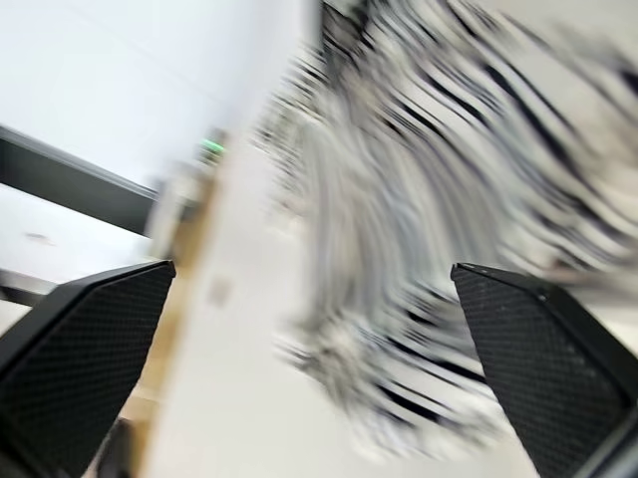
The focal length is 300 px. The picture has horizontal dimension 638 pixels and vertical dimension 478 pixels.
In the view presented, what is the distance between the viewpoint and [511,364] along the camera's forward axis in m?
0.071

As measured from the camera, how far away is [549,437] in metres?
0.060

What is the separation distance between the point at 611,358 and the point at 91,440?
99mm

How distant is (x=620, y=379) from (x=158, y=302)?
0.340 ft

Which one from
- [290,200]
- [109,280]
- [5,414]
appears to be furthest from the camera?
[290,200]

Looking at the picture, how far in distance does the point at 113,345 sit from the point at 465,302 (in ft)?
0.313

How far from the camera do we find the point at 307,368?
23.0 cm

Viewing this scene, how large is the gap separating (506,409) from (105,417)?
3.67 inches

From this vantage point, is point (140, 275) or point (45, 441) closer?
point (45, 441)

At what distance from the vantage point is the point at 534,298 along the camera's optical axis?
63 mm

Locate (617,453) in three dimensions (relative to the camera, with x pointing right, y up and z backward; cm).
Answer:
(4.5, -3.0, -4.4)

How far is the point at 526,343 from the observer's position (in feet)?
0.215

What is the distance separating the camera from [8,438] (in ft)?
0.145

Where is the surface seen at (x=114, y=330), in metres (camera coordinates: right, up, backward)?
(-0.047, -0.018, -0.070)

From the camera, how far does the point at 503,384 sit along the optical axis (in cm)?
7.4

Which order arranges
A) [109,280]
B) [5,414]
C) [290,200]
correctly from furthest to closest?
[290,200], [109,280], [5,414]

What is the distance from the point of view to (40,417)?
0.165 ft

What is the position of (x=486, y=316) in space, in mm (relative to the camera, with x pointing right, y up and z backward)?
(45, -17, -81)

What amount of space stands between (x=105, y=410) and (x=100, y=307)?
0.023m

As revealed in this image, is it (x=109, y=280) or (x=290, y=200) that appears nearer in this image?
(x=109, y=280)

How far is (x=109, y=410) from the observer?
6.8cm

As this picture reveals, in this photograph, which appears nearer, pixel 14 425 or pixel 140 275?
pixel 14 425
